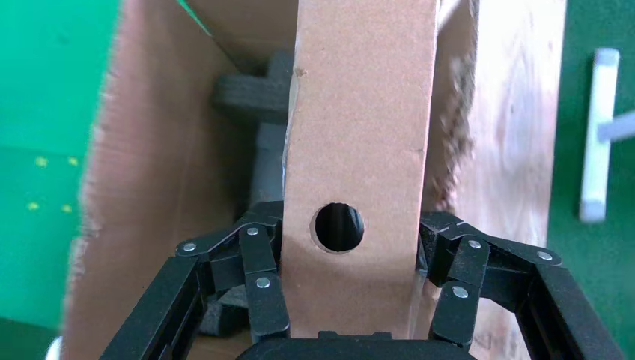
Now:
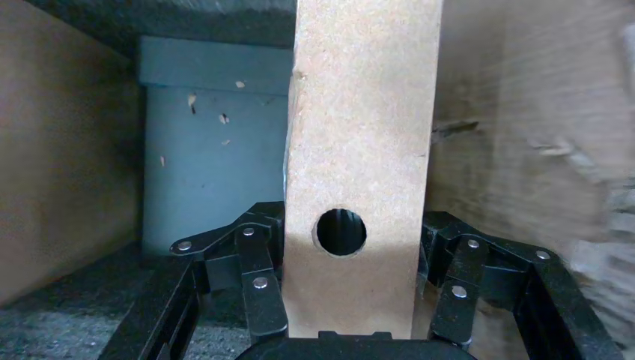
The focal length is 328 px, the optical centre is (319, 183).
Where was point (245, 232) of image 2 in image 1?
on the gripper
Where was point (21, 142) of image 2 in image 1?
[183, 167]
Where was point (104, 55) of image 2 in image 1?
[221, 122]
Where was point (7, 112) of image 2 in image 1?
[182, 152]
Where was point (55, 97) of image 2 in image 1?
[199, 145]
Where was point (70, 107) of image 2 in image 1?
[203, 151]
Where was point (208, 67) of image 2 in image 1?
[281, 133]
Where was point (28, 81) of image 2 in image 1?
[191, 137]
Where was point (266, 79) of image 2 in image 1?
hidden
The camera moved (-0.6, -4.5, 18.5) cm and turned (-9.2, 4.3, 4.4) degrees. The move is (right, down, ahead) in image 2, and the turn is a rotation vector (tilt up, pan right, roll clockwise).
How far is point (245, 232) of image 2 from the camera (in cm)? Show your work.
Same point in image 1: it moves with the camera, so can't triangulate
Estimated depth ~ 11.5 cm
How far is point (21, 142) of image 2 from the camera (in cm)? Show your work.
Same point in image 1: (183, 167)
Lens distortion: small
With the camera's turn undone = (183, 167) rotated by (9.2, -4.3, -4.4) degrees = (147, 124)
Shift in x = 147 - 21 = 126 px
Pixels from centre = 147 - 319 = -172 px
Depth = (focal length * move right - pixels from centre * move ahead) / shift = (328 * (-0.6) - (-172) * 18.5) / 126 = (-196.8 - (-3182)) / 126 = 2985.2 / 126 = 23.7 cm
